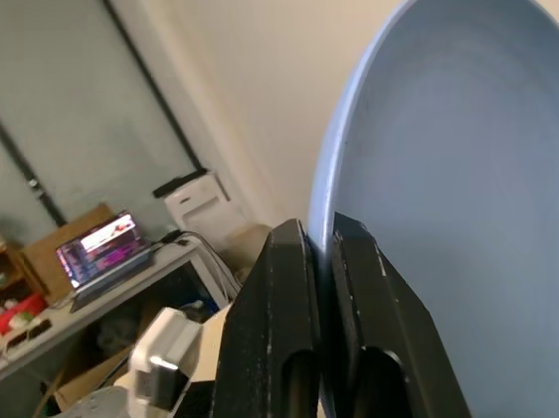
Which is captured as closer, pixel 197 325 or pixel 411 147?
pixel 411 147

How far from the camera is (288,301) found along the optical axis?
0.07 metres

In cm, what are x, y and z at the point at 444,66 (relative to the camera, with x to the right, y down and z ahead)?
(5.7, -5.0, 13.6)

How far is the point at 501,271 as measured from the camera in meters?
0.15

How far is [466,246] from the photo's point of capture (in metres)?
0.14

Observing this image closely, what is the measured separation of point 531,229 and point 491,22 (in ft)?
0.27

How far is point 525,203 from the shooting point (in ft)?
0.52

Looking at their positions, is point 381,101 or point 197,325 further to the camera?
point 197,325

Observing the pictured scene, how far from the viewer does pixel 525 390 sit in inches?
5.68

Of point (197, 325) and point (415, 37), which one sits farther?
point (197, 325)

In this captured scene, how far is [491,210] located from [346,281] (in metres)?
0.11

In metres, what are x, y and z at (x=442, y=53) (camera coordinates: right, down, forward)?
(0.056, -0.054, 0.135)

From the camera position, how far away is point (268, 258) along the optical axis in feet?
0.24

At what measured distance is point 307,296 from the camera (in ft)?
0.22

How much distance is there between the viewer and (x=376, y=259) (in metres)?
0.07

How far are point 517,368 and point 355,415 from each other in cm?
11.3

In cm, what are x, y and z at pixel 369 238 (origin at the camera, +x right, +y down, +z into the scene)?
(1.8, 0.6, 7.8)

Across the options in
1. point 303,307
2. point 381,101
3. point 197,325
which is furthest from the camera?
point 197,325

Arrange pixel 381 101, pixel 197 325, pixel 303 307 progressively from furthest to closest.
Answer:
1. pixel 197 325
2. pixel 381 101
3. pixel 303 307

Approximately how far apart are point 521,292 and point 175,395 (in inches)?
6.90

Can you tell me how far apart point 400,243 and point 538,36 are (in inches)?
4.14

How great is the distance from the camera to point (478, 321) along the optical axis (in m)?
0.14

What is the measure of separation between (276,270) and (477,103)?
0.385 ft
